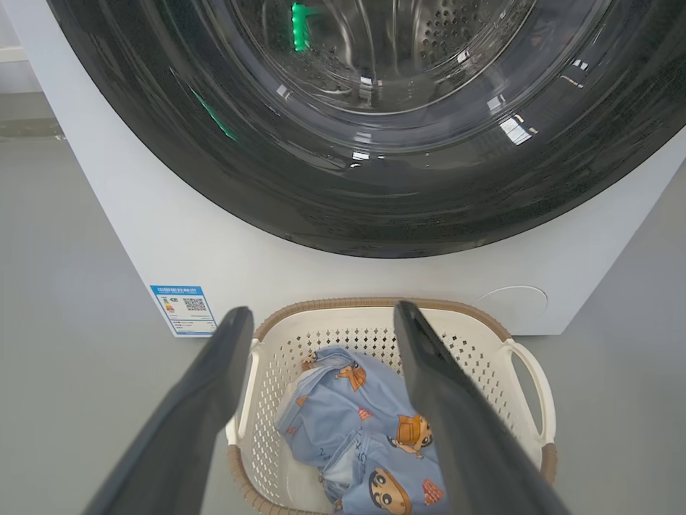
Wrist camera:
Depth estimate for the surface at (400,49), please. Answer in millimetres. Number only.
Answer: 297
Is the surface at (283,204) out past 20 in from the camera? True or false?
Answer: False
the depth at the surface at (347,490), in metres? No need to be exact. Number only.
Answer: 0.31
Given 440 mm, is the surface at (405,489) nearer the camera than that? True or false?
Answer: True
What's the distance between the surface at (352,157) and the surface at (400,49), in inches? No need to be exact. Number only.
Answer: 4
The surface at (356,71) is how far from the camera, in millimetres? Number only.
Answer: 307
